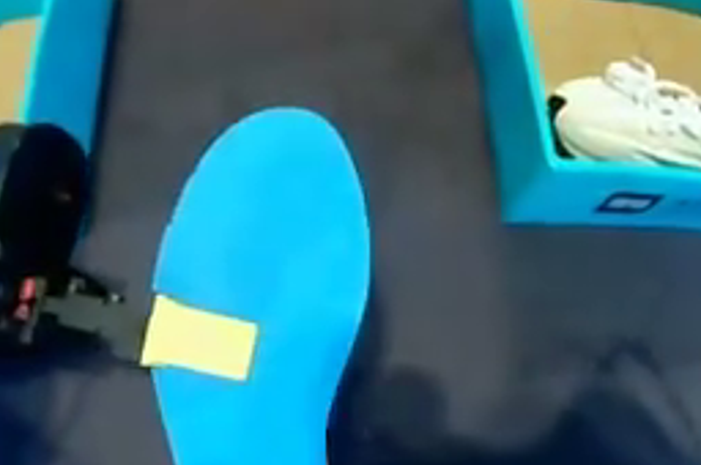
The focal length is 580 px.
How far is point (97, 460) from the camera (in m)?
0.516
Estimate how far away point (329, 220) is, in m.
0.235
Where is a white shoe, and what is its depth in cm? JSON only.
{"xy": [631, 113], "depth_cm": 43.5}
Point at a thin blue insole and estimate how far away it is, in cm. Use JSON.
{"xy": [266, 244], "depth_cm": 23.5}
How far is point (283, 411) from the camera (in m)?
0.220
